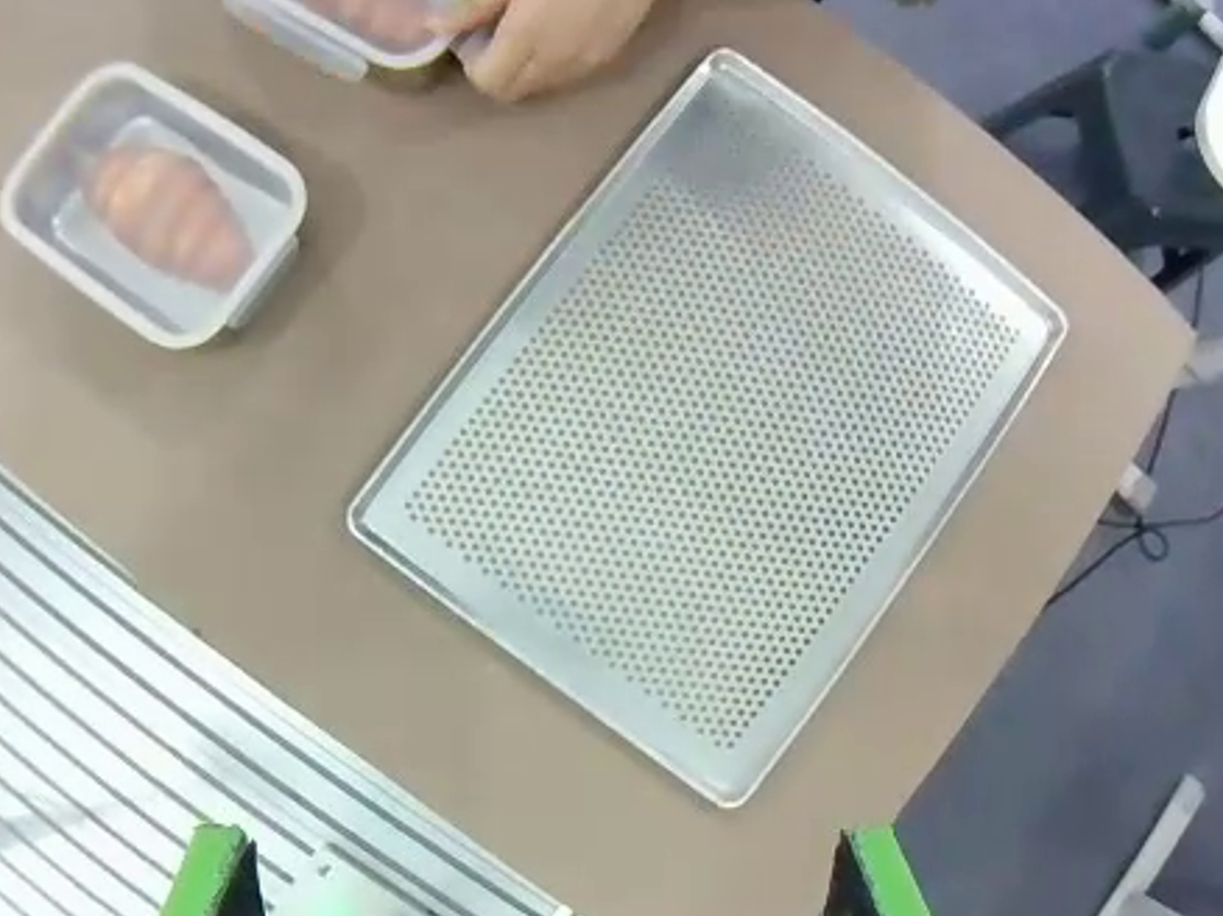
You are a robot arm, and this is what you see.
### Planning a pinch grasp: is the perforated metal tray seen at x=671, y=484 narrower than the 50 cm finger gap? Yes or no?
Yes

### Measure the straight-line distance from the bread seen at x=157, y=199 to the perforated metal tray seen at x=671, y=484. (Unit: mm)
They're about 369 mm apart.

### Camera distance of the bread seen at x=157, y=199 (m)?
The bread seen at x=157, y=199 sits about 0.573 m away.

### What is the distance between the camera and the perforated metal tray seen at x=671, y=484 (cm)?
Somewhere near 62.5 cm.

